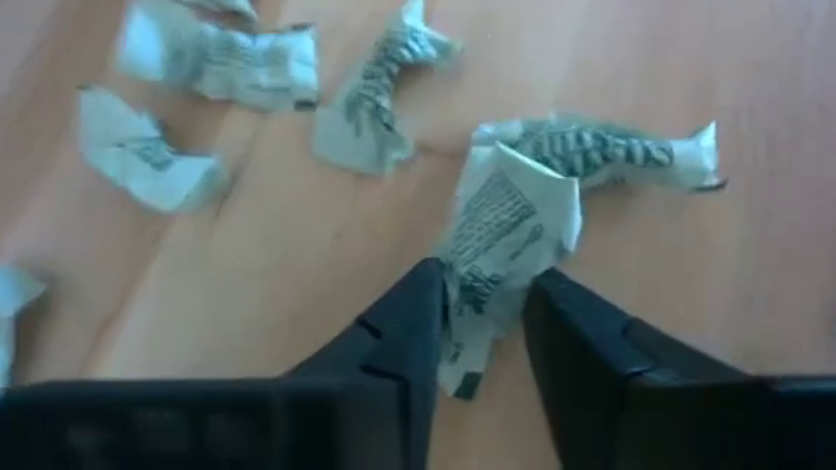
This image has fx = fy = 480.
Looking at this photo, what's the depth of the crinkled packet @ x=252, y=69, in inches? 5.2 in
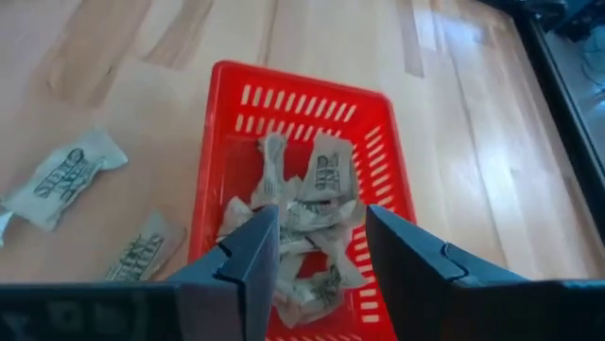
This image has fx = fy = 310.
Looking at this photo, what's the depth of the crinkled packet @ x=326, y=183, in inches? 7.7 in
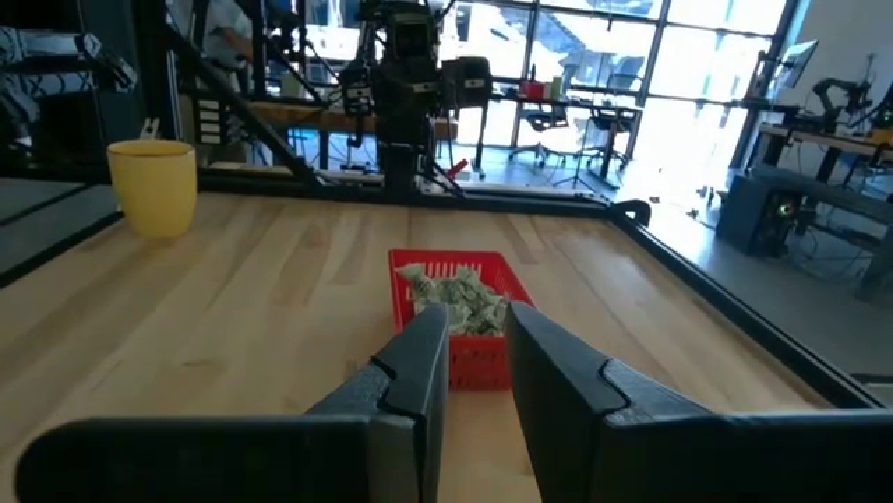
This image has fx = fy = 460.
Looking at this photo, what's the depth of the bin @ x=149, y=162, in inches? 19.1 in
